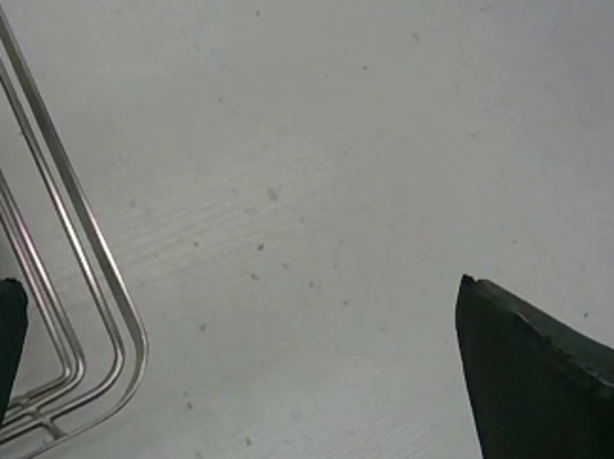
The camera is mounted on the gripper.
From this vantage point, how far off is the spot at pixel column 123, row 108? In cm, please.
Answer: Approx. 36.1 cm.
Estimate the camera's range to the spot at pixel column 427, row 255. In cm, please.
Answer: Approx. 40.5 cm.
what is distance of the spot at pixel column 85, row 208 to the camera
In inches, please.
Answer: Approx. 13.4 in.
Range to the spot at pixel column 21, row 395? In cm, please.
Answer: Approx. 30.9 cm.
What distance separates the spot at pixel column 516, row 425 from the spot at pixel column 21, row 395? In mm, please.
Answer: Approx. 253 mm.
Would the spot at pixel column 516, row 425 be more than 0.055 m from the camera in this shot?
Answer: Yes.
